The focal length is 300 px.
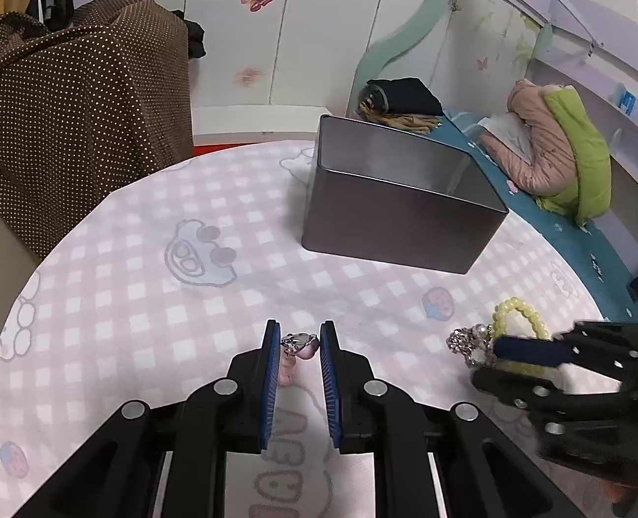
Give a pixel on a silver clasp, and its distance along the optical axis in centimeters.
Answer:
[299, 344], 13.0 centimeters

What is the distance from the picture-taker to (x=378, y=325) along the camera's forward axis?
7.36 inches

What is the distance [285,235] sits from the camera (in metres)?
0.226

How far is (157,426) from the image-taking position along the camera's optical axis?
0.064 m

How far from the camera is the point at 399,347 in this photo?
0.179m

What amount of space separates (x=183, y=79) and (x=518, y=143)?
1.346m

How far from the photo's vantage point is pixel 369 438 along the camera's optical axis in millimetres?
67

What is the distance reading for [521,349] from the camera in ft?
0.525

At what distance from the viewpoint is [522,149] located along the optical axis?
3.457 ft

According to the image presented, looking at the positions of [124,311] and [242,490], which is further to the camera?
[124,311]

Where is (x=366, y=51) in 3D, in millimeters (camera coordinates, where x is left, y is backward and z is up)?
(-230, -1116, 930)

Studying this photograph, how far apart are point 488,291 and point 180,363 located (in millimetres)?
236

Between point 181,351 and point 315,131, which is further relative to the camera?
point 315,131

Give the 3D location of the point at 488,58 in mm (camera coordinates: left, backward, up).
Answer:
(-975, -1206, 1108)

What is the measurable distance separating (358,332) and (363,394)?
4.06 inches

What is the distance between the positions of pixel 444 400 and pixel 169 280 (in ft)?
0.621

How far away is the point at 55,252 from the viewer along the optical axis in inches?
6.59

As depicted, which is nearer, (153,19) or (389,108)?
(153,19)

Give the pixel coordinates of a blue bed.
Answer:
[594,243]
